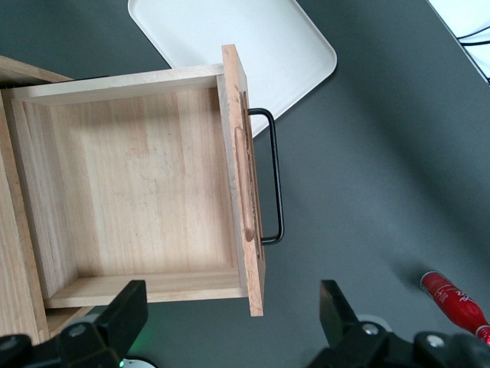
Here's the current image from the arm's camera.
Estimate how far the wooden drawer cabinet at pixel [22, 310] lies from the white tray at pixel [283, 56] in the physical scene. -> 57.1 cm
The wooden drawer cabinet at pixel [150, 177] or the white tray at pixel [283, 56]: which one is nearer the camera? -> the wooden drawer cabinet
